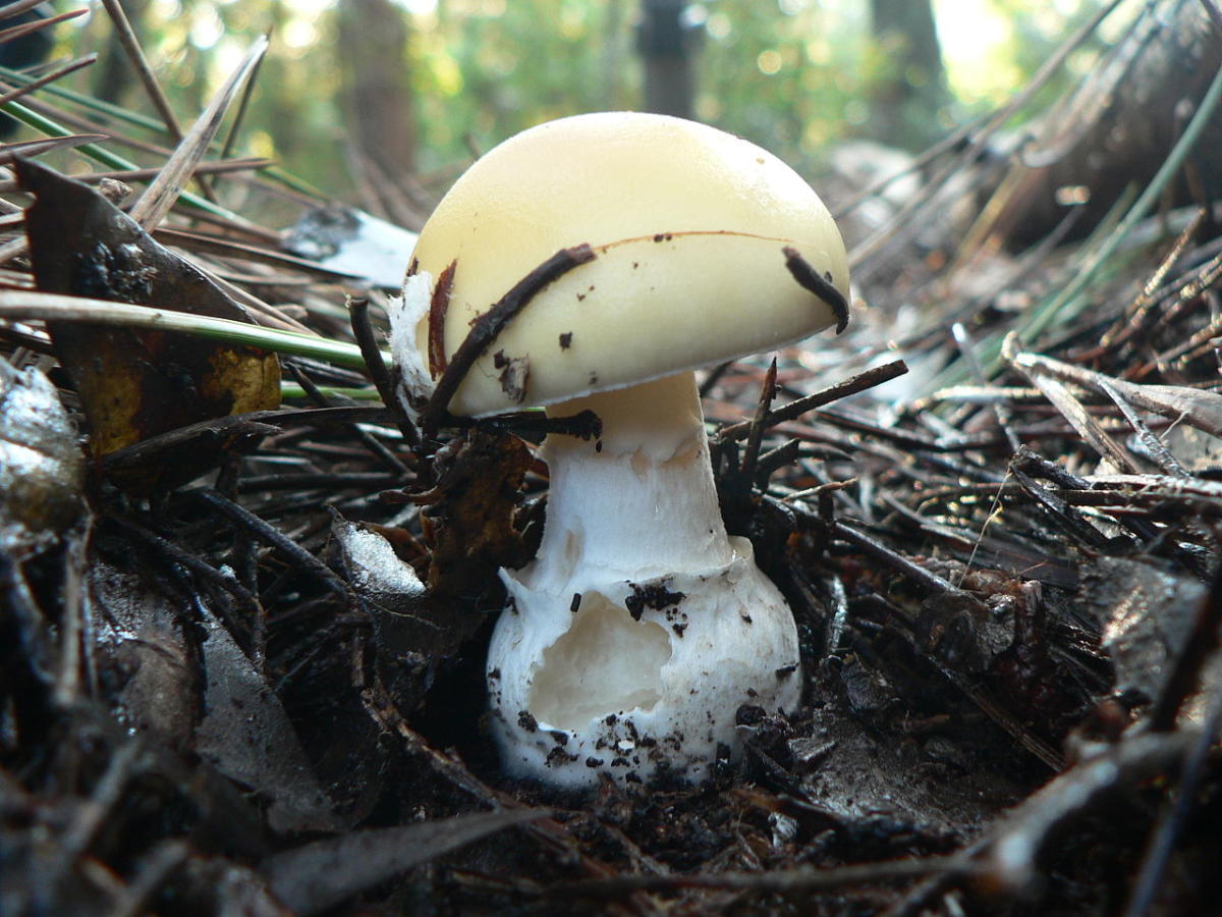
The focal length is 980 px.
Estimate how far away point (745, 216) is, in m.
0.12
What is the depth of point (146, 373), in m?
0.14
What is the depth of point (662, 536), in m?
0.14
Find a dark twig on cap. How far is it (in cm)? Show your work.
Location: (496, 326)
Edge pixels: (423, 424), (581, 244)
Apparent span = √((581 − 423)² + (424 − 244)²) = 240 px
True span ≈ 2.9 cm
Depth = focal length × true span / apparent span = 980 × 2.9 / 240 = 11.8 cm
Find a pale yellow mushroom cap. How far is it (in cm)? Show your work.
Location: (646, 262)
Edge pixels: (418, 269), (836, 228)
Apparent span = √((836 − 418)² + (269 − 228)²) = 420 px
True span ≈ 5.1 cm
Depth = focal length × true span / apparent span = 980 × 5.1 / 420 = 11.9 cm
